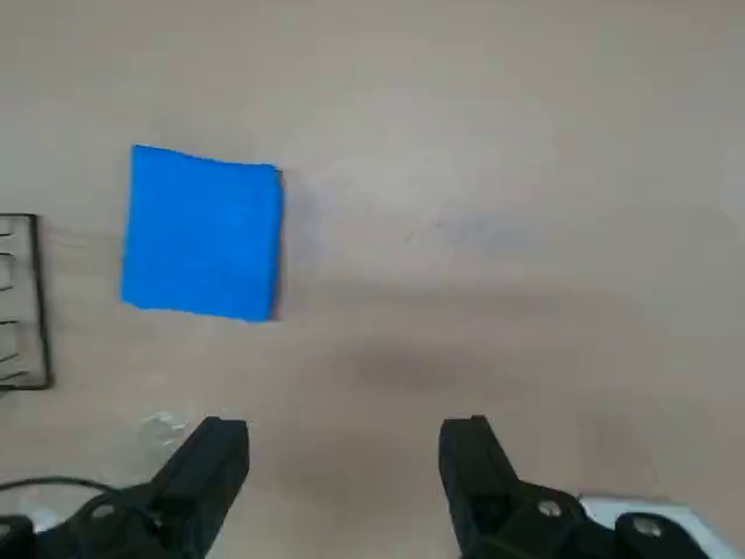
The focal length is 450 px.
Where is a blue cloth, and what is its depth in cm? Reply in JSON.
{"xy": [205, 216], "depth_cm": 51.8}
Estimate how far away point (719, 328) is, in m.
0.53
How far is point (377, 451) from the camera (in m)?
0.57
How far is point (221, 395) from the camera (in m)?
0.57
